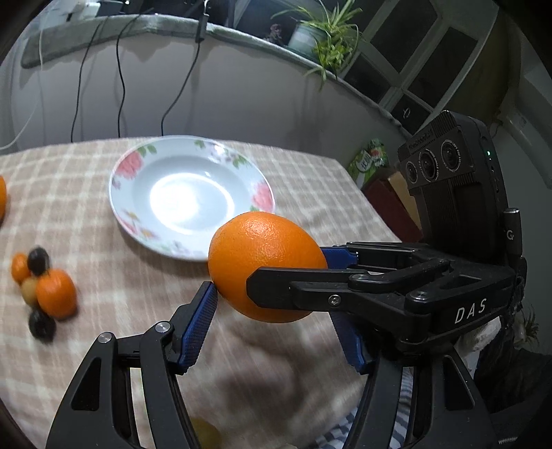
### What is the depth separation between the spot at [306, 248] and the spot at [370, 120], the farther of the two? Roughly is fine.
22 inches

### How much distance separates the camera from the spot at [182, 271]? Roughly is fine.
7 inches

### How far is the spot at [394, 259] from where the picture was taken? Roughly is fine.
5 inches

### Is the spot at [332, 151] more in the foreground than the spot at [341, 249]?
no

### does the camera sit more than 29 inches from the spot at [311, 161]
no

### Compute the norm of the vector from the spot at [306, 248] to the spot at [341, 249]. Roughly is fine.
2 inches

